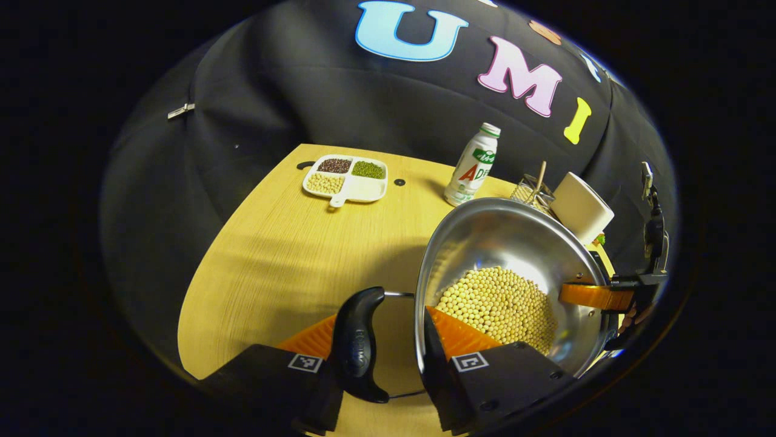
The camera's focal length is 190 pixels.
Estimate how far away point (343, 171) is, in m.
0.375
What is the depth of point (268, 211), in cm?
28.2
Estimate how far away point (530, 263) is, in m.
0.214
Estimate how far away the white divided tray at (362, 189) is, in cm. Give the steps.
Actual span: about 16.1 cm
Opposite edges: (304, 178), (387, 184)
Apparent span = sqrt((387 - 304)^2 + (184 - 178)^2) = 83 px
Depth = focal length * actual span / apparent span = 190 * 16.1 / 83 = 36.9 cm
